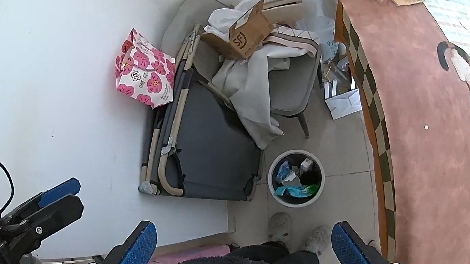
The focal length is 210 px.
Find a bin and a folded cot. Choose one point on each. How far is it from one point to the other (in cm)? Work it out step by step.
Bin: pixel (294, 202), depth: about 88.3 cm
Folded cot: pixel (210, 149), depth: about 80.7 cm
Gap in the image plane: about 40.8 cm
Depth gap = 88.3 - 80.7 = 7.6 cm
Straight-line distance = sqrt(gap in the image plane^2 + depth gap^2) = sqrt(40.8^2 + 7.6^2) = 41.5 cm
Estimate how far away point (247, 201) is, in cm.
121.1
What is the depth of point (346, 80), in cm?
109.1
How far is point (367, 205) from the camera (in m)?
0.955
